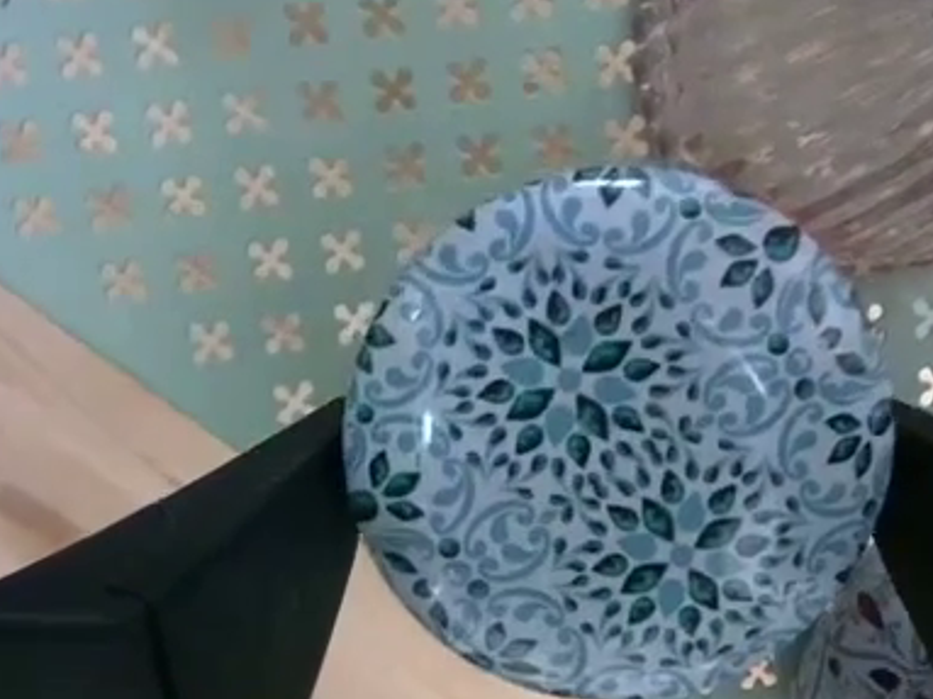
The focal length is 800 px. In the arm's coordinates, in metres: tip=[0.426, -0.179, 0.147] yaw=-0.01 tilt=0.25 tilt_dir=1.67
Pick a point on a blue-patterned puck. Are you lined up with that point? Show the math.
Blue-patterned puck: pixel (617, 420)
Going straight down, the gripper lands at: (632, 445)
Offset right in the picture: about -0.003 m
Offset up in the picture: about 0.008 m
Picture right, in the arm's axes = (cos(yaw), sin(yaw)) = (cos(-0.01), sin(-0.01)) = (1.000, -0.010)
Picture up, in the arm's axes = (-sin(yaw), cos(yaw)) = (0.010, 1.000)
Move = offset right * picture right + offset up * picture up = -0.003 * (1.000, -0.010) + 0.008 * (0.010, 1.000) = (-0.003, 0.008) m
Target = tip + move = (0.426, -0.179) + (-0.003, 0.008) = (0.423, -0.171) m
Length of the move = sqrt((-0.003)^2 + 0.008^2) = 0.009 m
Lined up (within 0.02 m)? 0.009 < 0.02, so yes
